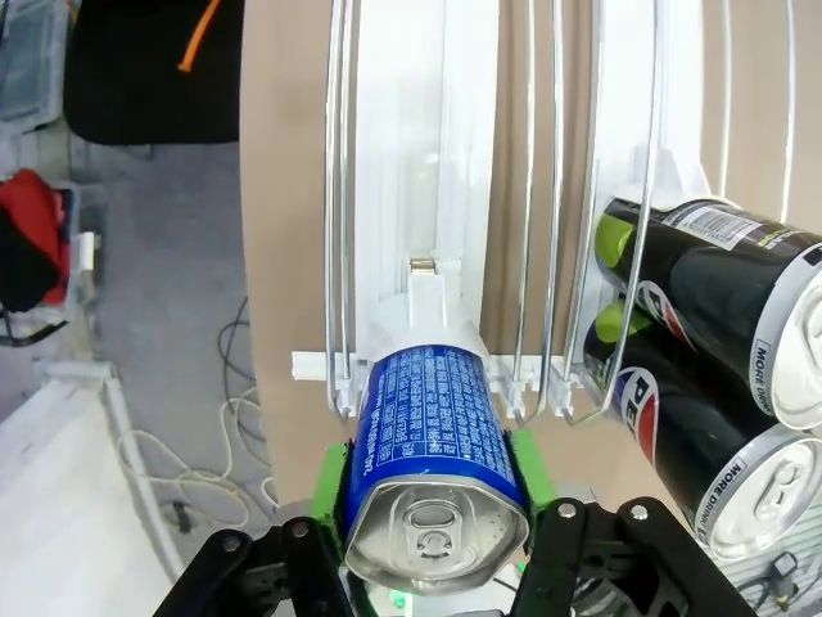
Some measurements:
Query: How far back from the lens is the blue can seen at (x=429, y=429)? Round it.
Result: Its depth is about 13 centimeters.
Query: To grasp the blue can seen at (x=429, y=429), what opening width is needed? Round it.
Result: 5 centimeters, roughly.
